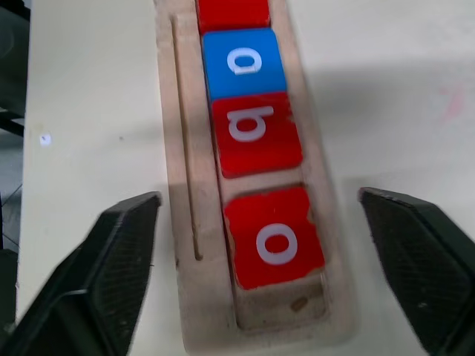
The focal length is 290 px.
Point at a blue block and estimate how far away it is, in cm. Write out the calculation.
Pixel: (243, 63)
Opposite edges: (204, 68), (279, 57)
Apparent span = sqrt((279 - 204)**2 + (68 - 57)**2) = 76 px
Physical span ~ 3.3 cm
Distance from the camera = focal length * physical span / apparent span = 290 * 3.3 / 76 = 12.6 cm
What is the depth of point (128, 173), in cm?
13.0
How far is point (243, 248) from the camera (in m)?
0.103
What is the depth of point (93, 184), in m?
0.129
